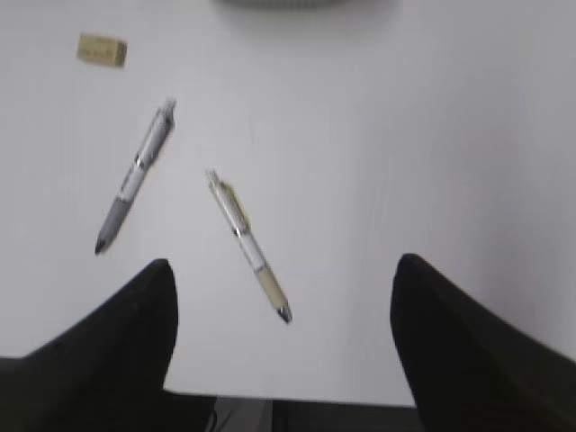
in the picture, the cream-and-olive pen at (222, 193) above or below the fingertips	Above
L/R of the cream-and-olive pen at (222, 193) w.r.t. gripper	Left
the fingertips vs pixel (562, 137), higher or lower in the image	Lower
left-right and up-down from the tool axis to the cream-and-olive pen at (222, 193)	Left by 0.047 m, down by 0.071 m
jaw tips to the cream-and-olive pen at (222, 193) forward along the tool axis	0.232 m
